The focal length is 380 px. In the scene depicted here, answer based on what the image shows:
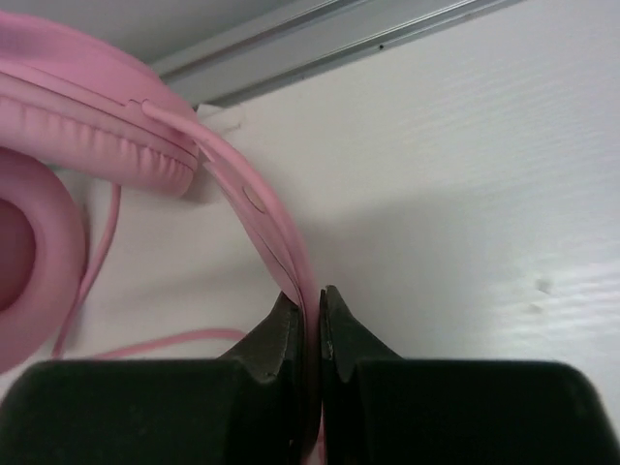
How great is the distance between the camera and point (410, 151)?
169 millimetres

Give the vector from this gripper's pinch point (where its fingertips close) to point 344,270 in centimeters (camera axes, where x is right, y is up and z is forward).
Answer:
(1.5, 0.7, 2.1)

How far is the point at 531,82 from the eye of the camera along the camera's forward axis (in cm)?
15.9

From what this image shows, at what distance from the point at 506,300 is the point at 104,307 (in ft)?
0.653

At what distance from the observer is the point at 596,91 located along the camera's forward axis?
151 millimetres

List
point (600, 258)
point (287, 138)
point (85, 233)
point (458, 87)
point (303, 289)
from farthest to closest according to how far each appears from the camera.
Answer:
point (85, 233), point (287, 138), point (458, 87), point (600, 258), point (303, 289)

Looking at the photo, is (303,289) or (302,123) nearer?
(303,289)

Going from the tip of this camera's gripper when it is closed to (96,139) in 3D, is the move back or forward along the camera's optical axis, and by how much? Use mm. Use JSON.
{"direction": "back", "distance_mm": 23}

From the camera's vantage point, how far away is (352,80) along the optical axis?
0.183 meters

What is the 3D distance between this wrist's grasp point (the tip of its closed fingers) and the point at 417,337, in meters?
0.049

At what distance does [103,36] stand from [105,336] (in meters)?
0.184

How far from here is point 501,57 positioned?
0.164 m

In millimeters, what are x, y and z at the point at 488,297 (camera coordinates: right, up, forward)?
(69, -25, 151)

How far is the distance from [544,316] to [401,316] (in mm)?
54

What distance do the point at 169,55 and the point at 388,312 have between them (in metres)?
0.210

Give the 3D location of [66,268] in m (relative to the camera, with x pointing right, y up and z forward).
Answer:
(-0.133, -0.018, 0.202)

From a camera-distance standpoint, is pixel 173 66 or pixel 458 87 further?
pixel 173 66

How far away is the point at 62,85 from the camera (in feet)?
0.391

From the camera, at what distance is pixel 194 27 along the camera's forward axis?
0.234 meters

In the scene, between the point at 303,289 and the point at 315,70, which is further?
the point at 315,70

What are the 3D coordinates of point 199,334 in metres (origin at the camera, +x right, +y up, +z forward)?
(-0.057, -0.049, 0.186)

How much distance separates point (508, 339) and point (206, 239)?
14.3cm

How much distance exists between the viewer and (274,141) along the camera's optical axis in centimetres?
19.0

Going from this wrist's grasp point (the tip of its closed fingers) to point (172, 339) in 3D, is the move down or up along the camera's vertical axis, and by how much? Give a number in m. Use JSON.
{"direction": "down", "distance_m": 0.029}

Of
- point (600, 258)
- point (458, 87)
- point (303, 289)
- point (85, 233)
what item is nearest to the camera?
point (303, 289)

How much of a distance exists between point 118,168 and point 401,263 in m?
0.116

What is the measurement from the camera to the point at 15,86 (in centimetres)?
11.4
